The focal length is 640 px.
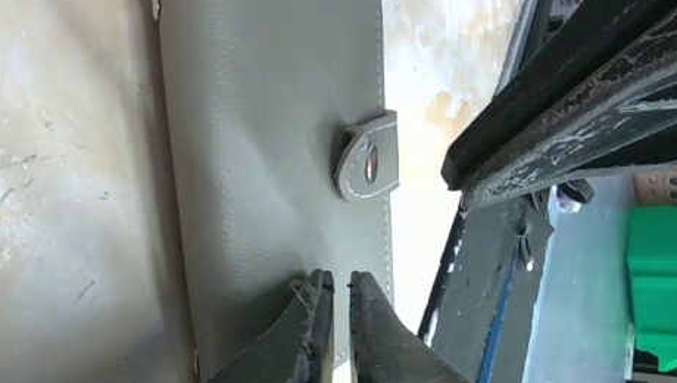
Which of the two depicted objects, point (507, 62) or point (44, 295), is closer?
point (44, 295)

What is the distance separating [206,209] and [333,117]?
42mm

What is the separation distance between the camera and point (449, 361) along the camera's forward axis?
94 mm

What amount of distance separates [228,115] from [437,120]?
15.1 cm

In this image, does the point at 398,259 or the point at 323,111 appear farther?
the point at 398,259

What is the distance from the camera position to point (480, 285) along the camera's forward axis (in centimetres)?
29.6

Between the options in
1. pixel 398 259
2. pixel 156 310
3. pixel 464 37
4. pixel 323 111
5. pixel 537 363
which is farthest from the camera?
pixel 537 363

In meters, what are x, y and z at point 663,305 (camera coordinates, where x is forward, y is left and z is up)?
(0.735, -0.379, -0.133)

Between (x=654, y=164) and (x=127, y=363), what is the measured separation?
0.123 meters

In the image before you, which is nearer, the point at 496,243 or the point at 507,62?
the point at 496,243

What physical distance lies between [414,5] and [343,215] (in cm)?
11.7

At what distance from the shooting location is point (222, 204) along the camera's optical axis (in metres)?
0.126

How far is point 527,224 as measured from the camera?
34.9 cm

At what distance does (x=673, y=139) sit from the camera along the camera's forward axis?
14.8cm

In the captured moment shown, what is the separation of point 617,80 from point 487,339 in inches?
8.10

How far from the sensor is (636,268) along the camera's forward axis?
2.385 feet

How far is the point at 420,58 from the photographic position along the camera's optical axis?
246 mm

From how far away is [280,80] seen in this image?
136 millimetres

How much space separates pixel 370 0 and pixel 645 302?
70.6 centimetres

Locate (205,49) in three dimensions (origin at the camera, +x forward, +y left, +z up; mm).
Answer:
(121, 25, 27)

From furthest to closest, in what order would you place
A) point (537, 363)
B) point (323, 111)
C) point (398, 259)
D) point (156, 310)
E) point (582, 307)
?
point (582, 307) > point (537, 363) > point (398, 259) > point (323, 111) > point (156, 310)

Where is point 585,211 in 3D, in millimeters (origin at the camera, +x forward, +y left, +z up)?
(516, -201, -16)

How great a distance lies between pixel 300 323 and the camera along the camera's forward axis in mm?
111
